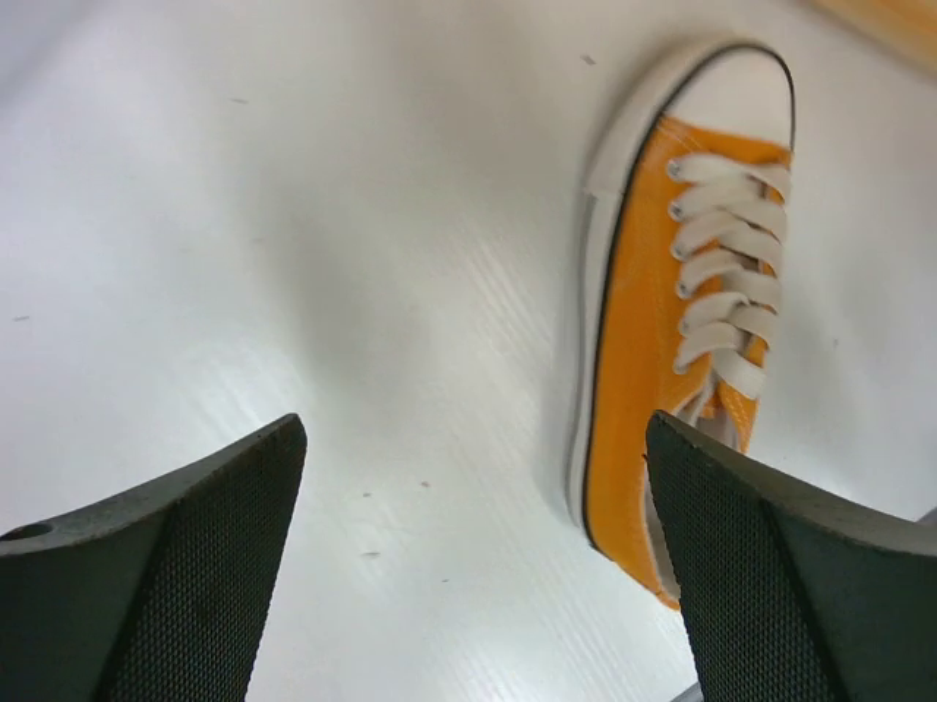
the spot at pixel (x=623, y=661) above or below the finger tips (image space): below
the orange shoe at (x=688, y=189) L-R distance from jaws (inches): right: 3.6
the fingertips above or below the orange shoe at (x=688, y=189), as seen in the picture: below
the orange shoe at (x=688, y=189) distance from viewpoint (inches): 9.5
